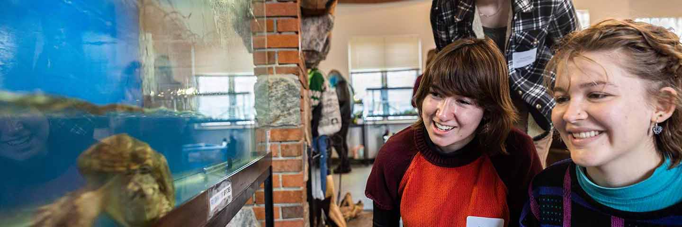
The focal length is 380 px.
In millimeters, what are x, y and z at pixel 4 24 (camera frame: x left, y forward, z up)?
(245, 279, 65)

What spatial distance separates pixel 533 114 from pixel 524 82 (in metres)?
0.12

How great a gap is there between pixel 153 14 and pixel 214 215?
445mm

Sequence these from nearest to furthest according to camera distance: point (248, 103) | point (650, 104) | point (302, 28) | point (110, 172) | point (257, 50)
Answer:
point (110, 172) < point (650, 104) < point (248, 103) < point (257, 50) < point (302, 28)

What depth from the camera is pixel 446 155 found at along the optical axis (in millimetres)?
1131

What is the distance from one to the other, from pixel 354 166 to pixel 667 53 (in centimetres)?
631

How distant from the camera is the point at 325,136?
321 centimetres

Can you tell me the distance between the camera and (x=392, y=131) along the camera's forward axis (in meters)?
7.41

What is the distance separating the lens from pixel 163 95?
1.87ft

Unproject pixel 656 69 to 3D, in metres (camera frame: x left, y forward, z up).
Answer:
(-0.60, 0.72, 0.08)

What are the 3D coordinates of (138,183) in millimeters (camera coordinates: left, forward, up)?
(257, 485, -89)

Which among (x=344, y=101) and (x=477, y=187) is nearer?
(x=477, y=187)

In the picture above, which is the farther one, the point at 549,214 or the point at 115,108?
the point at 549,214

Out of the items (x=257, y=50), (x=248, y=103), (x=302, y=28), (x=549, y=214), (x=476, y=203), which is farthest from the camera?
(x=302, y=28)

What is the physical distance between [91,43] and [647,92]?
0.89m

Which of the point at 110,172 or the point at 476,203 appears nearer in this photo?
the point at 110,172

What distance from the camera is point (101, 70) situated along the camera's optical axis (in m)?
0.39

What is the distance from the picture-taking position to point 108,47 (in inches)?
16.0

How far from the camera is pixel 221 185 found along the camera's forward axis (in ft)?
2.79

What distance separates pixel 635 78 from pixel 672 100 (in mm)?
83

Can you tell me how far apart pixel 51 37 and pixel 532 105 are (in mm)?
1371

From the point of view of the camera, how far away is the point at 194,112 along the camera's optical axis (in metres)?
0.71

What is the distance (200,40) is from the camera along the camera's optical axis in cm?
78
